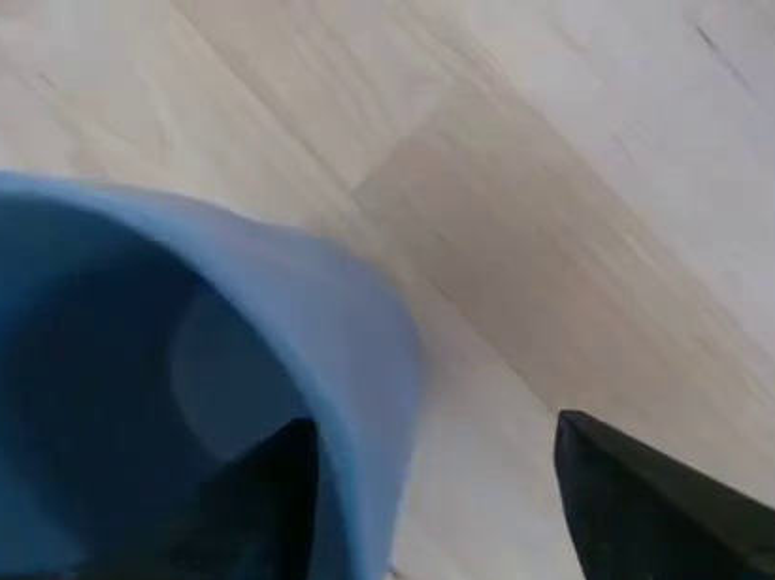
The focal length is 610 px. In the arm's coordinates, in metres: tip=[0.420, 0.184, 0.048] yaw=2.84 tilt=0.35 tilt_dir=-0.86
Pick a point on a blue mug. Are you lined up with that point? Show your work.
Blue mug: at (61, 336)
Where the gripper would land: (476, 378)
Offset right in the picture ≈ -0.099 m
Offset up in the picture ≈ 0.011 m
Picture right, in the arm's axes = (cos(yaw), sin(yaw)) = (cos(2.84), sin(2.84)) = (-0.955, 0.297)
Picture up, in the arm's axes = (-sin(yaw), cos(yaw)) = (-0.297, -0.955)
Move = offset right × picture right + offset up × picture up = -0.099 × (-0.955, 0.297) + 0.011 × (-0.297, -0.955) = (0.091, -0.040) m
New position = tip + move = (0.420, 0.184) + (0.091, -0.040) = (0.511, 0.144) m
Distance to move = √(0.091² + (-0.040)²) = 0.099 m
Lined up (within 0.02 m)? 0.099 ≥ 0.02, so no
